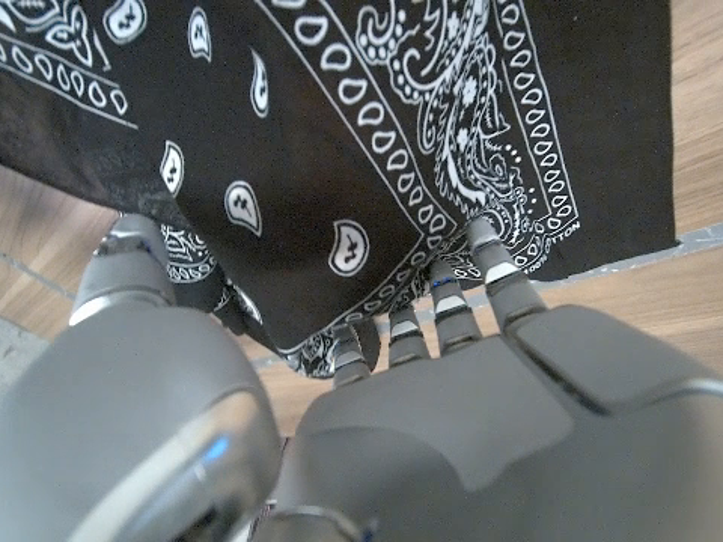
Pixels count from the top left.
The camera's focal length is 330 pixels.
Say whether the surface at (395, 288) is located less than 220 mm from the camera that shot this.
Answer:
yes
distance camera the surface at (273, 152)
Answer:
12.0 cm
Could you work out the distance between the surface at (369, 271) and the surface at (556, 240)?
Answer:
15.6 cm
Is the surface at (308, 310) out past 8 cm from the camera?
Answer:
yes
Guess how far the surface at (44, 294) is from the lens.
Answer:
45.4 cm
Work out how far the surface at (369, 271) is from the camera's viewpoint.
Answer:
13.9 cm
